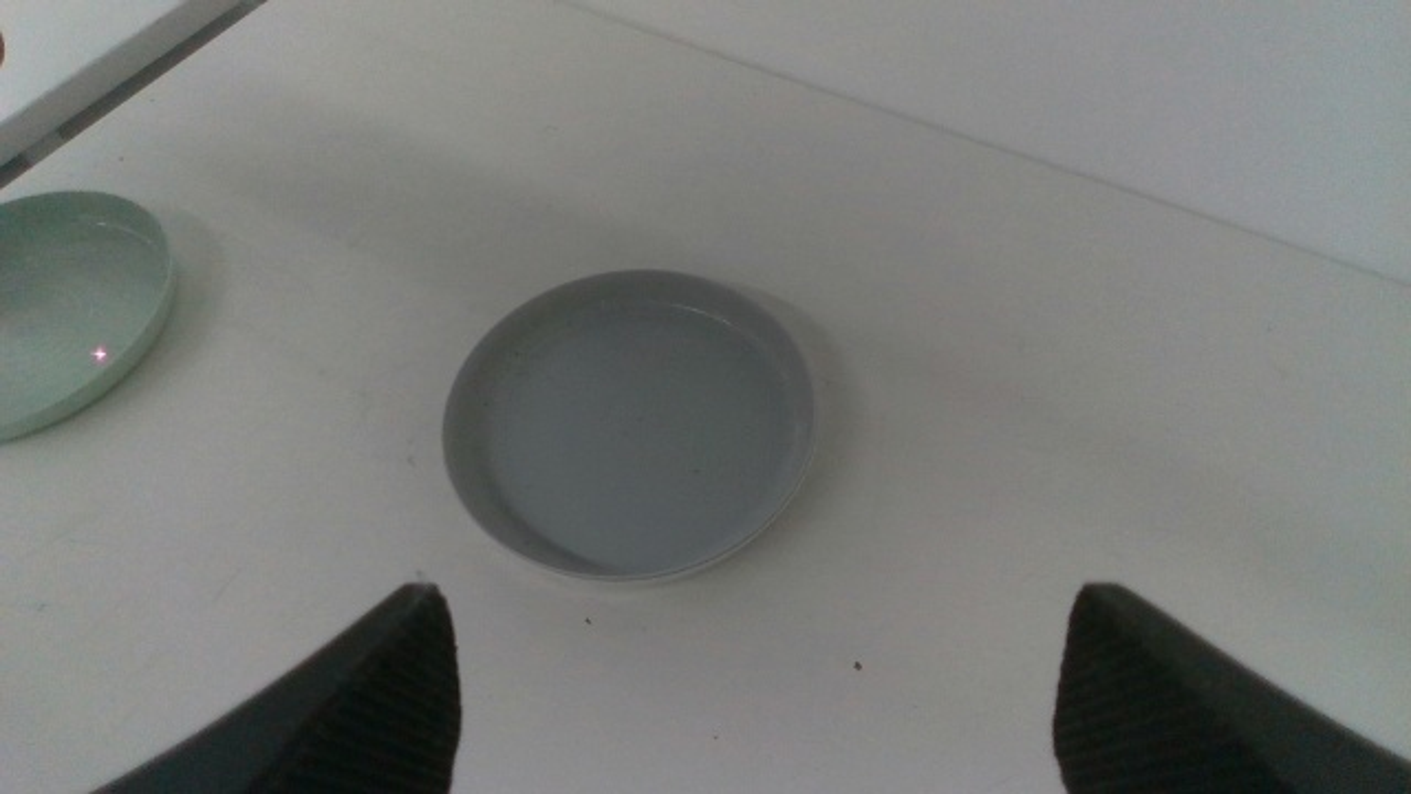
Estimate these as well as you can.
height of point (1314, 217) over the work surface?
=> 0.022 m
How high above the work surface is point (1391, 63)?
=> 0.120 m
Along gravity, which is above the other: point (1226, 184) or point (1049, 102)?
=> point (1049, 102)
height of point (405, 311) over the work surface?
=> 0.000 m
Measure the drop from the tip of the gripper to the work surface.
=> 0.315 m
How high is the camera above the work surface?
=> 0.430 m
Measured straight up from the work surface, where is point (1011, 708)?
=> 0.000 m
